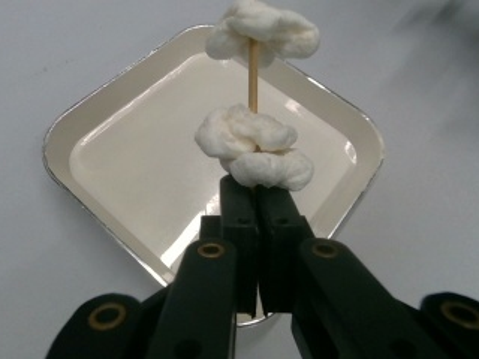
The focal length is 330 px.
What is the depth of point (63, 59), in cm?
21.7
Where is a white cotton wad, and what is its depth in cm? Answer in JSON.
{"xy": [285, 33], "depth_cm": 9.6}
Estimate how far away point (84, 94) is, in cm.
20.5
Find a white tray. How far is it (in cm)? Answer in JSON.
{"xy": [123, 157], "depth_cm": 18.5}
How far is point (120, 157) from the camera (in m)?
0.185
